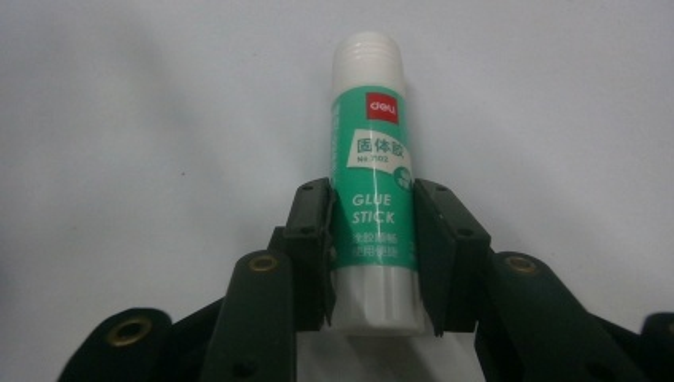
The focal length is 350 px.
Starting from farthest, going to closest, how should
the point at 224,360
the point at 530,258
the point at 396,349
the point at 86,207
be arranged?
the point at 86,207 > the point at 396,349 > the point at 530,258 > the point at 224,360

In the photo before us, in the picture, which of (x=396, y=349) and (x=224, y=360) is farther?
(x=396, y=349)

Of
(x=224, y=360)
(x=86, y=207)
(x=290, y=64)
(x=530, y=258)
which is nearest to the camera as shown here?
(x=224, y=360)

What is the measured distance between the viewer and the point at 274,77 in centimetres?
14.6

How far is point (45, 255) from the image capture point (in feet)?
0.376

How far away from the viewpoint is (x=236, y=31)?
160 mm

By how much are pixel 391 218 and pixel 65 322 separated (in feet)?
0.344

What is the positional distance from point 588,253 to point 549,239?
0.040 feet

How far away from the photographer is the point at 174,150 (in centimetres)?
13.2

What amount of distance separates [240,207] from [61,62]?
0.385 feet

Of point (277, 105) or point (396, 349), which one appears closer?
point (396, 349)

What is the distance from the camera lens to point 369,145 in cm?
8.4

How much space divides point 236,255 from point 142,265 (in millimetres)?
31

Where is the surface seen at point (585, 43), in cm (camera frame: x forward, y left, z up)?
(14.8, -10.8, 6.3)

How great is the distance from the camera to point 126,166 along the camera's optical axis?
12.9 cm

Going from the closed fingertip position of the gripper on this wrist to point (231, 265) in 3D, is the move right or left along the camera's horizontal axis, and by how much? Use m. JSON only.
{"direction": "left", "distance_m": 0.043}

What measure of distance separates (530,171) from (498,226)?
26 millimetres

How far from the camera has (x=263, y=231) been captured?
0.379 ft

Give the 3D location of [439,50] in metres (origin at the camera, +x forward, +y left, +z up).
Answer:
(0.150, -0.045, 0.061)

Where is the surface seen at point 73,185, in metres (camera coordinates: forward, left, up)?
(0.126, 0.097, 0.002)

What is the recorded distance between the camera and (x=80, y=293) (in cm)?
10.9

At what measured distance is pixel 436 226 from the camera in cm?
7.1

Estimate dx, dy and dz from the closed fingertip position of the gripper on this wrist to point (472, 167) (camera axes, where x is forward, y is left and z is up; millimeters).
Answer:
(11, -40, 15)

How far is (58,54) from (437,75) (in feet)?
0.562

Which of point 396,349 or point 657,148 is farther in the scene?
point 657,148

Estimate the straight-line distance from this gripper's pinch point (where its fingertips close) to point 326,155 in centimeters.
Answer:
2.8

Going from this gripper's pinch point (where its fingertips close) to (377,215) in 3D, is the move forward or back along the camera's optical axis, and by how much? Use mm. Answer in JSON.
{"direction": "back", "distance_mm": 36}
